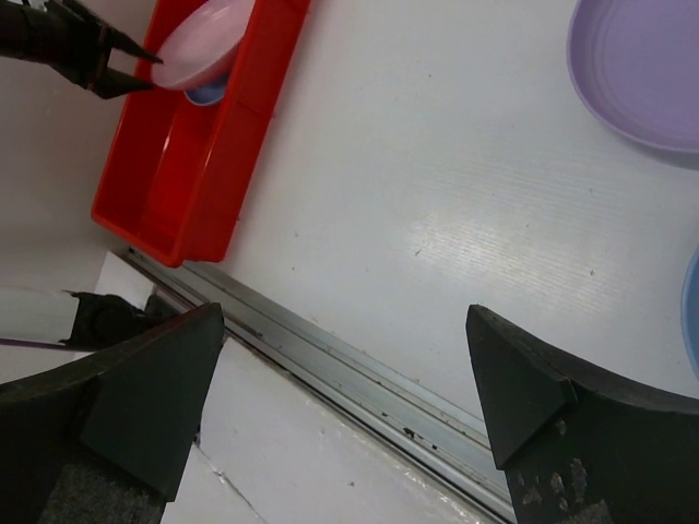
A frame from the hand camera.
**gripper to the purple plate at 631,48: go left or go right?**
Right.

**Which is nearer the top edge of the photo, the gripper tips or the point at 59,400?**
The gripper tips.

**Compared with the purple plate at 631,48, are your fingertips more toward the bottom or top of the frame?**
Bottom.

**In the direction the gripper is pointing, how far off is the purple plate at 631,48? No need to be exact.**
0.24 meters.

